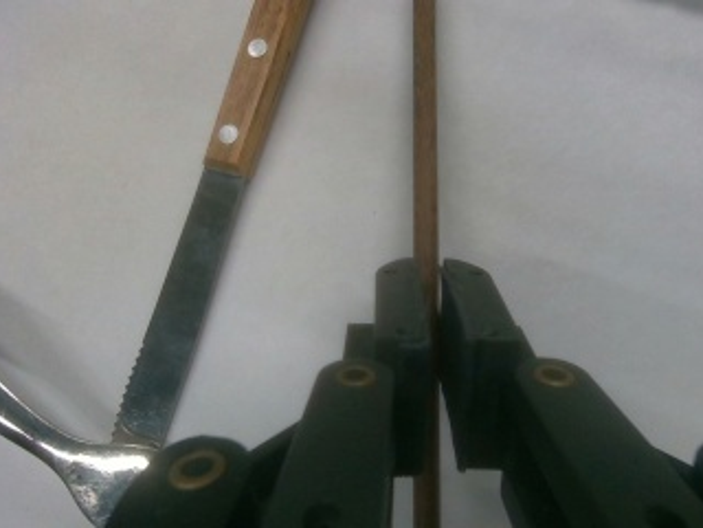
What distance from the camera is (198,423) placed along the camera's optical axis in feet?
0.424

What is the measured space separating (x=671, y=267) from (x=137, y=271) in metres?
0.148

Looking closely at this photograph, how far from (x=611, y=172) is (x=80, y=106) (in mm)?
165

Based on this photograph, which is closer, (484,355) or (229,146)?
(484,355)

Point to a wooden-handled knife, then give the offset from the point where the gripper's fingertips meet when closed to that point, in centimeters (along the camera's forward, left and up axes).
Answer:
(185, 298), offset (2.5, 6.3, -0.1)

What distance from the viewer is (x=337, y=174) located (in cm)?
14.0

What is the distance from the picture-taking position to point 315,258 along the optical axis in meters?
0.135

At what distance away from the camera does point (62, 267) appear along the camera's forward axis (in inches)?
5.78

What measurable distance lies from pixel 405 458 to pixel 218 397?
7.6cm

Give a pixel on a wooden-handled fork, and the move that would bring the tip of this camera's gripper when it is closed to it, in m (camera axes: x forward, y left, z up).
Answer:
(31, 434), offset (0.016, 0.098, -0.035)

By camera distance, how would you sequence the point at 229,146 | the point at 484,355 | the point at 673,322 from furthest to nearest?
the point at 229,146, the point at 673,322, the point at 484,355

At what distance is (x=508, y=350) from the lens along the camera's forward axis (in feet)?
0.215

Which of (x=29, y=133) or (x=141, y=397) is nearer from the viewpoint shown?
(x=141, y=397)

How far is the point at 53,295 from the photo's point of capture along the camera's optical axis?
0.475ft

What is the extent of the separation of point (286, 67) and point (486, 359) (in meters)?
0.115

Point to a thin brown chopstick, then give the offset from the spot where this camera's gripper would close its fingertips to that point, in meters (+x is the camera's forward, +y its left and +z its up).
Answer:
[427, 130], offset (0.024, -0.005, 0.047)

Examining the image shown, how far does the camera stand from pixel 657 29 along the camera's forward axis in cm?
13.5

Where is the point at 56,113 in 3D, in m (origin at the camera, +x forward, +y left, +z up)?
(0.161, 0.095, 0.049)

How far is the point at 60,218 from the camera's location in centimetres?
15.1

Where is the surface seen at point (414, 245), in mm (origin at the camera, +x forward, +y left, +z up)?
(127, -17, 5)
